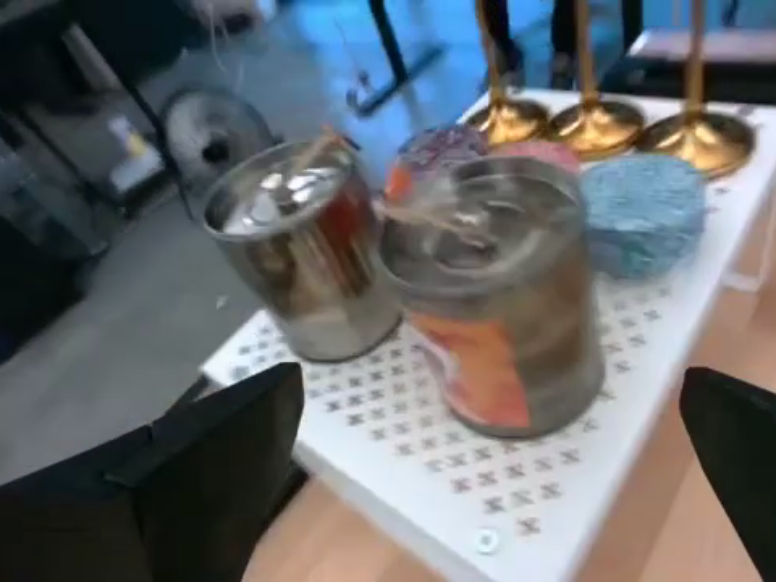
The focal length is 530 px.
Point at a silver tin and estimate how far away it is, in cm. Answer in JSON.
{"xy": [291, 225], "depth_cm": 22.2}
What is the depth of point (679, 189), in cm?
24.1
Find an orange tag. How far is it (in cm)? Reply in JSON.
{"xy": [466, 348], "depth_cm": 18.0}
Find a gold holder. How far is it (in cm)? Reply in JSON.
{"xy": [707, 138], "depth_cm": 29.9}
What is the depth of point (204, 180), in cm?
220.9
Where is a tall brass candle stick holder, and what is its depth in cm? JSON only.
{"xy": [510, 120], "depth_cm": 37.4}
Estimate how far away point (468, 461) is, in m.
0.221
